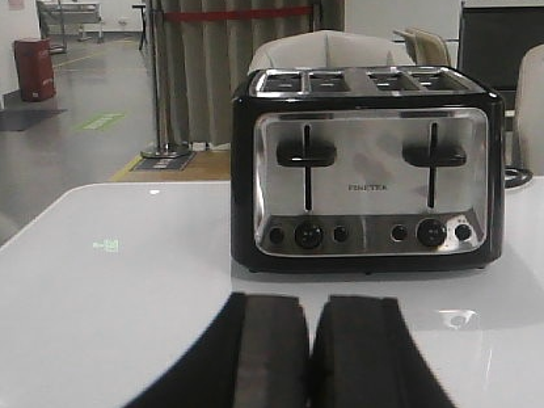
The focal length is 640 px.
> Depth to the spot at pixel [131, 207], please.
~84.4 centimeters
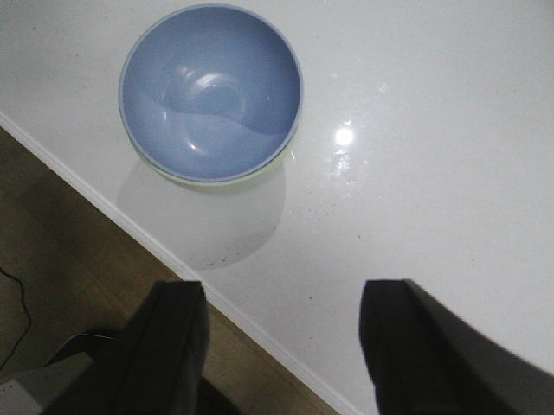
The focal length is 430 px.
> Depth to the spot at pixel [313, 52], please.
~42.6 centimeters
